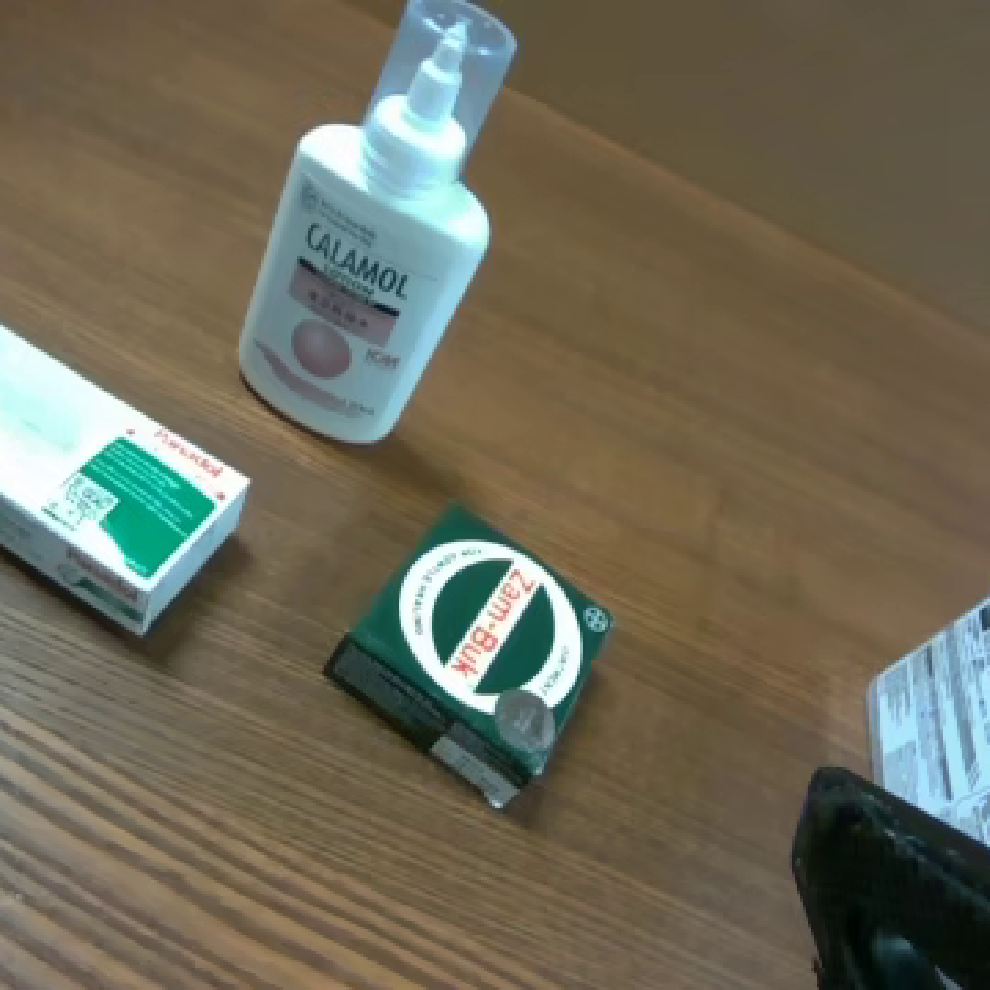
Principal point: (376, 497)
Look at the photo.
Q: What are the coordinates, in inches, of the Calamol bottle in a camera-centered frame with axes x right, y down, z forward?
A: (0.1, -3.0, 9.9)
